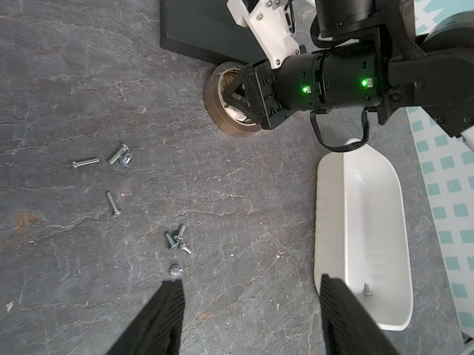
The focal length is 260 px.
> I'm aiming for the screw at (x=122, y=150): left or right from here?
Left.
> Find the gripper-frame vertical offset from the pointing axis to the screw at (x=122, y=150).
Down by 0.035 m.
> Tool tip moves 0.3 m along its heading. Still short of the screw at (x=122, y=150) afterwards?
No.
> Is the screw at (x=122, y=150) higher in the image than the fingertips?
Yes.
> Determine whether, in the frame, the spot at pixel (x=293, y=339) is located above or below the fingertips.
Below.
